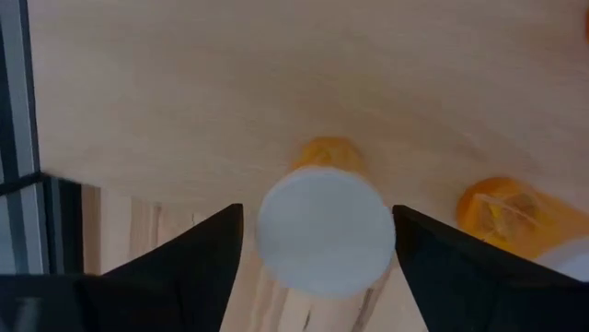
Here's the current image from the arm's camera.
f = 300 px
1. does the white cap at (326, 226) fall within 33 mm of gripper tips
Yes.
